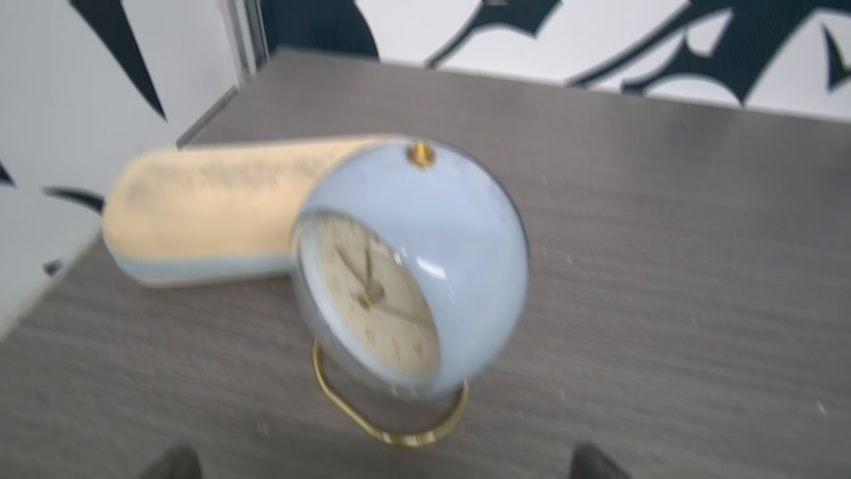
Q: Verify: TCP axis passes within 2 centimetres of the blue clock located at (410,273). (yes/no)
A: No.
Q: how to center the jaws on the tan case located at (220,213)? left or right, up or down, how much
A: I'd say 7.3 centimetres left and 2.2 centimetres up.
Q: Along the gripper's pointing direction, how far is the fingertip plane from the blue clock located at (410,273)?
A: Around 3.1 centimetres to go.
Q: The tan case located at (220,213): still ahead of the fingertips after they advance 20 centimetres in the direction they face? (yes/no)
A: No.
